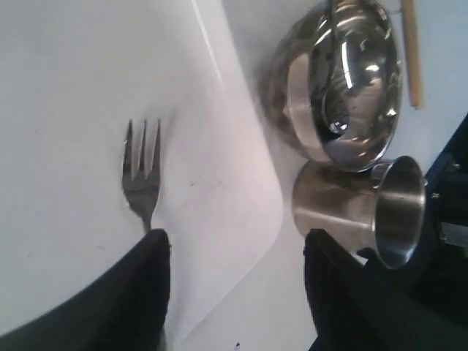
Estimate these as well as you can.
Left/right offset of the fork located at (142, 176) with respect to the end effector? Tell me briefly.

That's 52 millimetres to the left.

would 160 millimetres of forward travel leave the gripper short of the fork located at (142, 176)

No.

